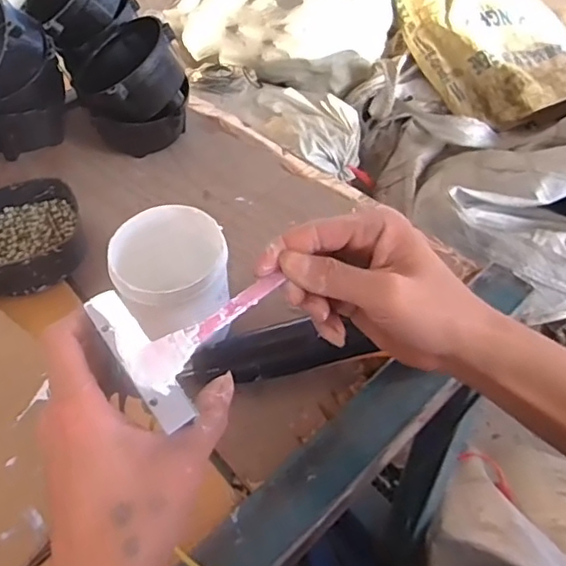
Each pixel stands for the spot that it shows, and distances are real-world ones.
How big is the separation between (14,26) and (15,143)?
6.16 inches

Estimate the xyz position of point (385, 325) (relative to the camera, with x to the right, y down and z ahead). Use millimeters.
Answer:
(54, 19, 342)

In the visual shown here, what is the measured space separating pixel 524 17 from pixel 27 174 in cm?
158.7

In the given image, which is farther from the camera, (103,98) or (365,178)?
(365,178)

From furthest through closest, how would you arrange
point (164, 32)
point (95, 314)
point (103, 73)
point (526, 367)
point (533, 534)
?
1. point (533, 534)
2. point (103, 73)
3. point (164, 32)
4. point (526, 367)
5. point (95, 314)

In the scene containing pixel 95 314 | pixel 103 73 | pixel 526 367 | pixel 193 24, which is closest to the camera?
pixel 95 314

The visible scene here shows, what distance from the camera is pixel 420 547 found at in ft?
3.37

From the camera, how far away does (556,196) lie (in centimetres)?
133.0

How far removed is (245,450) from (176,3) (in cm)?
169.0

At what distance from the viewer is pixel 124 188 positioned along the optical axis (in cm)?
63.7

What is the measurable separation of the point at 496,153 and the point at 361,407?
1109 mm

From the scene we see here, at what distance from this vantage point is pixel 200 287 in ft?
1.42

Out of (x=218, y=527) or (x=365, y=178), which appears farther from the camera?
(x=365, y=178)

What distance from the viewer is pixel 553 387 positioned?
36.3 cm

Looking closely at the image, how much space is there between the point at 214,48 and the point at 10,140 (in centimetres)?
124.2

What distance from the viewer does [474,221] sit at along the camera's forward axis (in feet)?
4.21

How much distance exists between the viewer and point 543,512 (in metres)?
1.00

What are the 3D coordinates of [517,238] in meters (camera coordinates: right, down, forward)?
(0.464, -0.110, 1.252)

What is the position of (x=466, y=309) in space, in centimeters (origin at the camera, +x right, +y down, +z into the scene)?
(9.9, 1.0, 35.0)

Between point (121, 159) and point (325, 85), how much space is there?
1117mm

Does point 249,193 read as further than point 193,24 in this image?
No

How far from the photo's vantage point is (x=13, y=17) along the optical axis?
20.66 inches

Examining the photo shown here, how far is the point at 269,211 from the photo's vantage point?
0.63 metres
